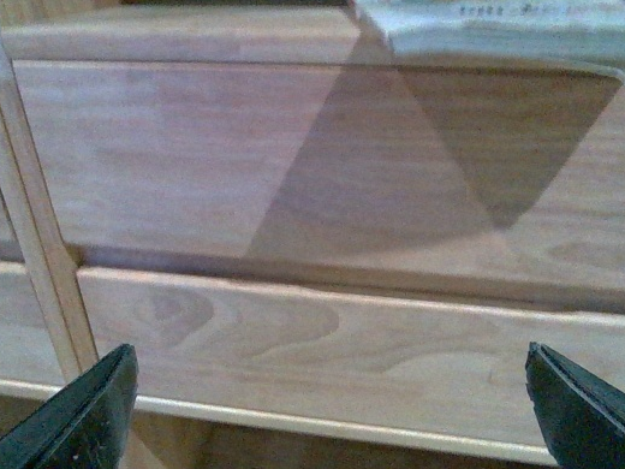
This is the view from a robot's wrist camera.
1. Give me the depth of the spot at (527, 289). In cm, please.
33.5 centimetres from the camera.
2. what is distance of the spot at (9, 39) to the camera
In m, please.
I'd say 0.300 metres.
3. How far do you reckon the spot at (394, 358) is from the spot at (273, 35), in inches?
About 10.0 inches.
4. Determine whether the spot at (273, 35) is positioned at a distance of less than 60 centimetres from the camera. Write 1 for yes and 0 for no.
1
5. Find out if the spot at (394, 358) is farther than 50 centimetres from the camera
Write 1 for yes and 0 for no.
0
